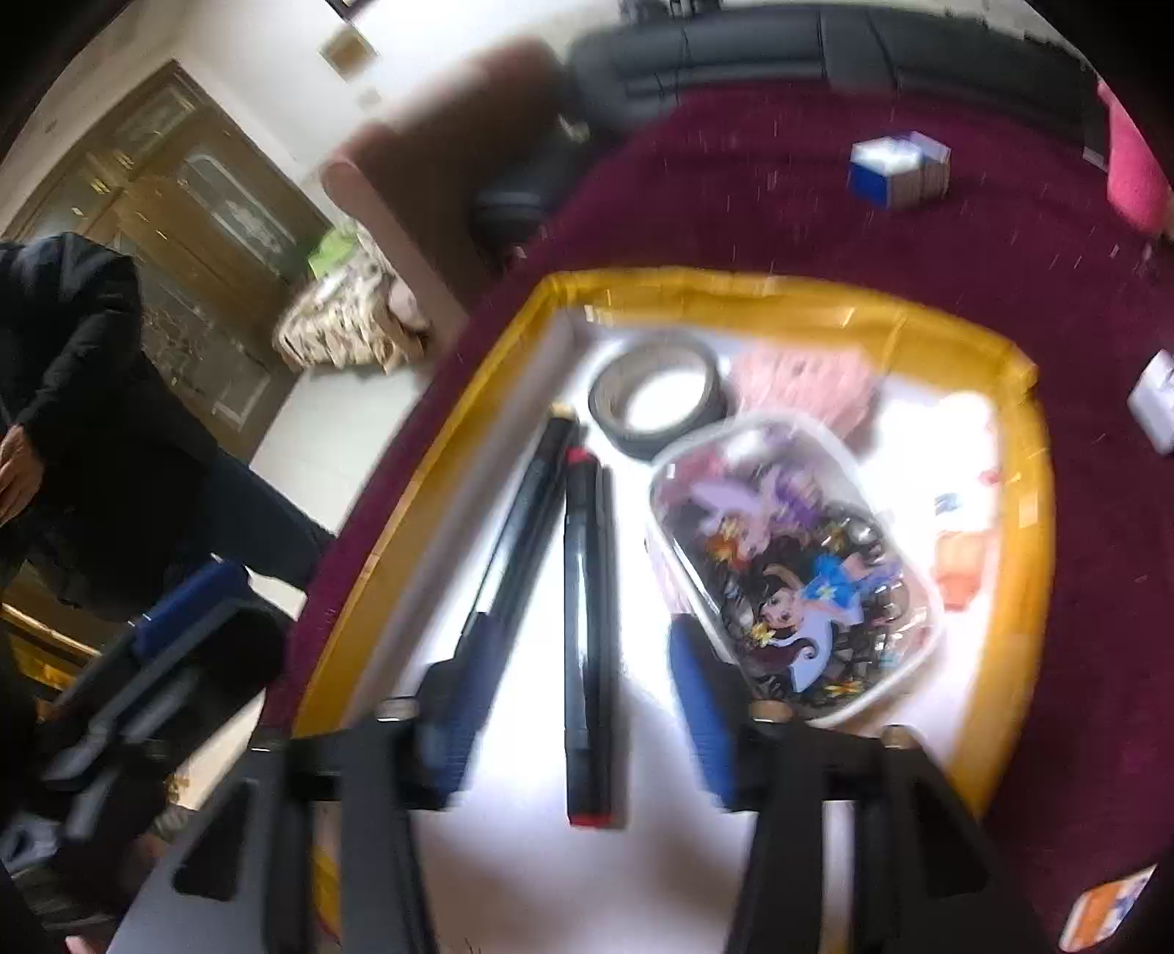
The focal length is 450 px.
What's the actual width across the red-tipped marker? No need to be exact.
The span of the red-tipped marker from edge to edge is 2 centimetres.
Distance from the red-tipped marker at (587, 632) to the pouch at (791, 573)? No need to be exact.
The distance from the pouch to the red-tipped marker is 7 centimetres.
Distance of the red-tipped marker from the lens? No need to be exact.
The estimated depth of the red-tipped marker from the camera is 15 centimetres.
